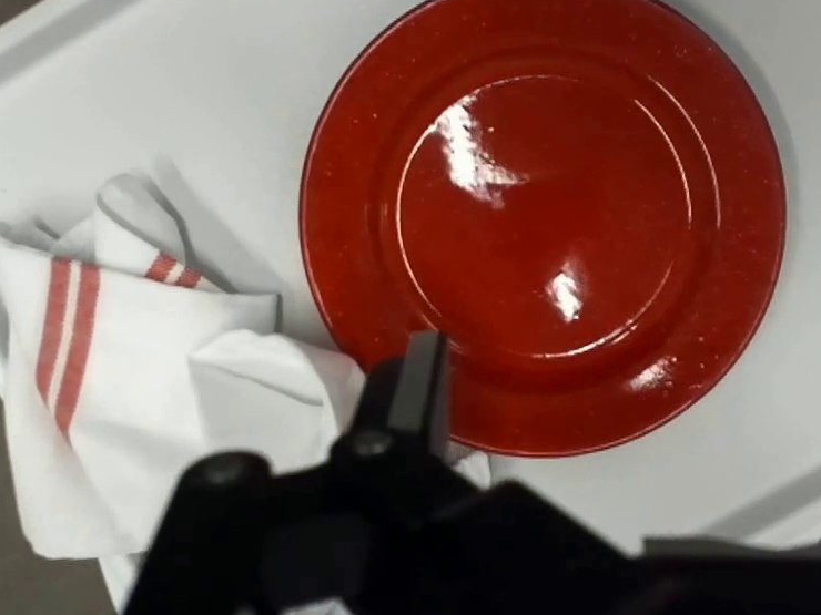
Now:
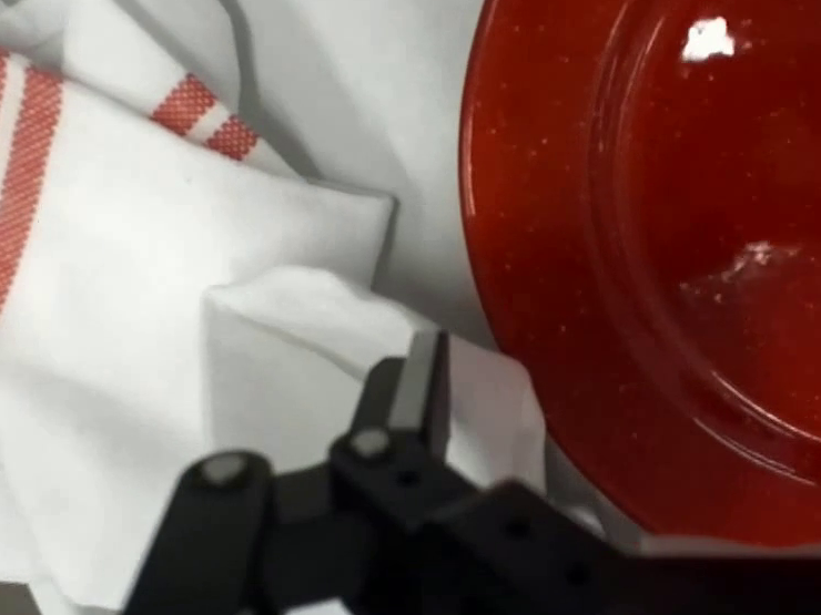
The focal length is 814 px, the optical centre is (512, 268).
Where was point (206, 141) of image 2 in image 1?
[175, 282]
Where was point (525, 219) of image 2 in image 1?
[344, 288]
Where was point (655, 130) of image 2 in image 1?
[401, 230]
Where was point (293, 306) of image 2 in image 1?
[233, 351]
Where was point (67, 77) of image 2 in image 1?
[99, 265]
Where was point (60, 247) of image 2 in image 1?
[107, 352]
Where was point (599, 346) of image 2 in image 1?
[398, 344]
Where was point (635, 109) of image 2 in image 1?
[388, 222]
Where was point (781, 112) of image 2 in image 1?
[459, 209]
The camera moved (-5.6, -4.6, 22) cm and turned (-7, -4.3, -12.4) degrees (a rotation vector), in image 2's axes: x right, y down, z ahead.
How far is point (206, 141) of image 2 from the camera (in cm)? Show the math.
Same point in image 1: (175, 282)
Lens distortion: small
With the camera's turn undone = (175, 282) rotated by (7, 4.3, 12.4) degrees = (256, 119)
Disparity in x = 256 - 206 = 50 px
Pixels from centre = 256 - 512 = -256 px
Depth = (focal length * move right - pixels from centre * move ahead) / disparity = (814 * (-5.6) - (-256) * 22) / 50 = (-4558.4 - (-5632)) / 50 = 1073.6 / 50 = 21.5 cm
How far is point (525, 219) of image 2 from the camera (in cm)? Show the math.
Same point in image 1: (344, 288)
Lens distortion: small
With the camera's turn undone = (344, 288) rotated by (7, 4.3, 12.4) degrees = (416, 160)
Disparity in x = 416 - 525 = -109 px
Pixels from centre = 416 - 512 = -96 px
Depth = (focal length * move right - pixels from centre * move ahead) / disparity = (814 * (-5.6) - (-96) * 22) / (-109) = (-4558.4 - (-2112)) / (-109) = -2446.4 / (-109) = 22.4 cm
